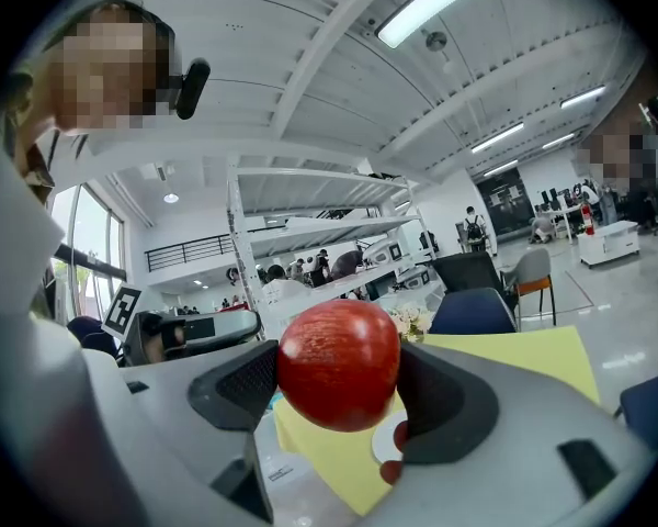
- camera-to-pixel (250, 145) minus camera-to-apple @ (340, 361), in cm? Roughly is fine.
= 139
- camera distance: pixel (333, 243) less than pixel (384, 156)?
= Yes
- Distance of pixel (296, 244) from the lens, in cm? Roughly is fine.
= 142
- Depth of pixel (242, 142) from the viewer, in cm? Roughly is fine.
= 138
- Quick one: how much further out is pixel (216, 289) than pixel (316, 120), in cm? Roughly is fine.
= 548
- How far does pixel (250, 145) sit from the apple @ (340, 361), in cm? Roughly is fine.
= 208
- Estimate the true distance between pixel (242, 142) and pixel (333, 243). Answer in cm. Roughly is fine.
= 147
